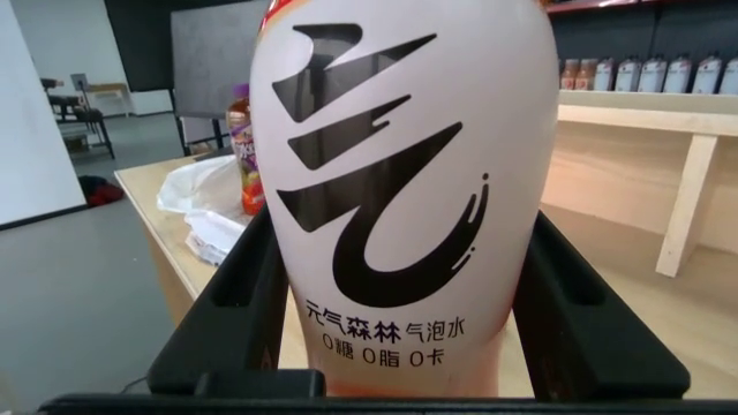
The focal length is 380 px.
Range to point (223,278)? 8.7 centimetres.
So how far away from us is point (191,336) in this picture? 7.3 centimetres.
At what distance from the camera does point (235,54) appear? 95.3 centimetres.
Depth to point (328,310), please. 8.6 centimetres.
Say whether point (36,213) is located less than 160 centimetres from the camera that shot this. Nope.
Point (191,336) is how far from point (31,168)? 421.2 centimetres.
